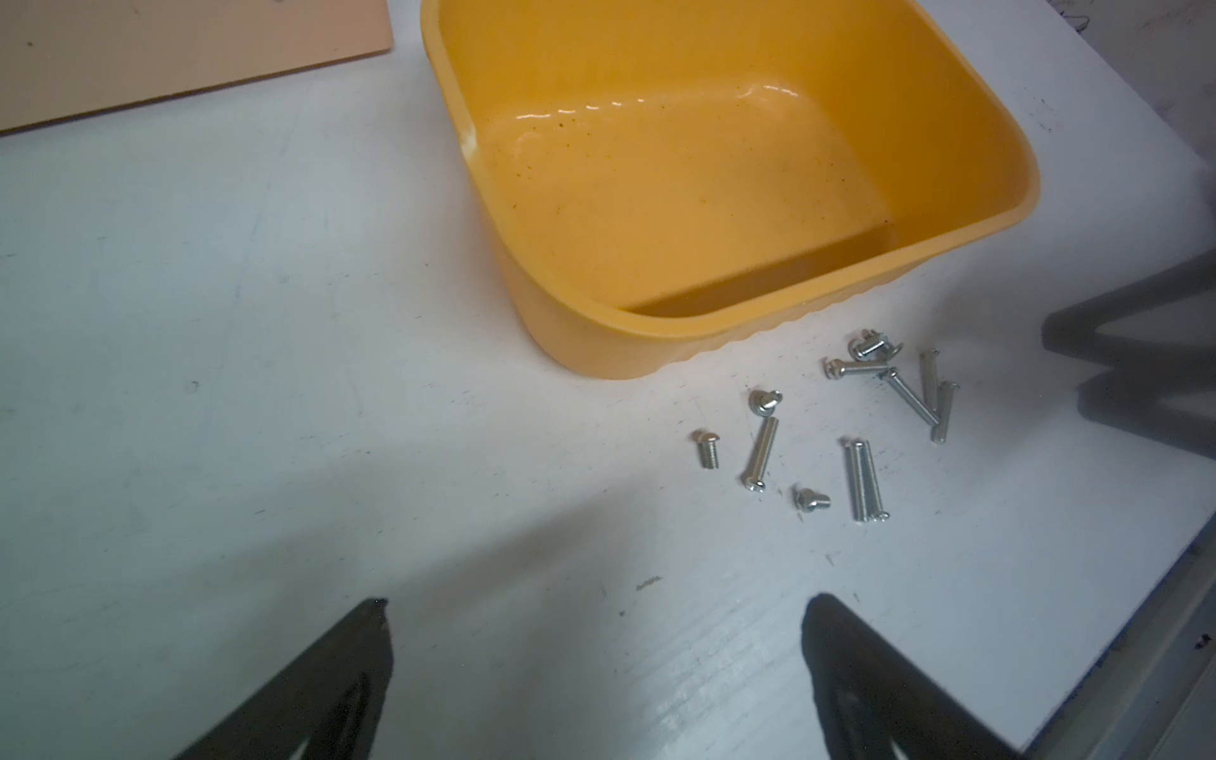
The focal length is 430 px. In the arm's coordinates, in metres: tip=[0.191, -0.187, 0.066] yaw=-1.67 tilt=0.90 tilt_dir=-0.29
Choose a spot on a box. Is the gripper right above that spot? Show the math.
Box: at (593, 330)
Going straight down, the gripper lands at: (564, 599)
Gap right in the image: about -0.003 m
Gap up in the image: about 0.067 m
Image right, in the arm's axes = (cos(yaw), sin(yaw)) = (cos(-1.67), sin(-1.67)) = (-0.099, -0.995)
Image up, in the arm's axes = (-sin(yaw), cos(yaw)) = (0.995, -0.099)
Move = gap right * image right + gap up * image up = -0.003 * (-0.099, -0.995) + 0.067 * (0.995, -0.099) = (0.067, -0.004) m
Goal = tip + move = (0.191, -0.187) + (0.067, -0.004) = (0.258, -0.191) m
Distance to move = sqrt(0.067^2 + (-0.004)^2) = 0.067 m
Lined up (within 0.02 m)? 0.067 >= 0.02, so no
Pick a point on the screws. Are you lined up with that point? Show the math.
Screws: at (867, 477)
Going straight down, the gripper lands at: (564, 599)
Gap right in the image: about 0.133 m
Gap up in the image: about 0.043 m
Image right, in the arm's axes = (cos(yaw), sin(yaw)) = (cos(-1.67), sin(-1.67)) = (-0.099, -0.995)
Image up, in the arm's axes = (-sin(yaw), cos(yaw)) = (0.995, -0.099)
Move = gap right * image right + gap up * image up = 0.133 * (-0.099, -0.995) + 0.043 * (0.995, -0.099) = (0.030, -0.137) m
Goal = tip + move = (0.191, -0.187) + (0.030, -0.137) = (0.221, -0.324) m
Distance to move = sqrt(0.030^2 + (-0.137)^2) = 0.140 m
Lined up (within 0.02 m)? 0.140 >= 0.02, so no
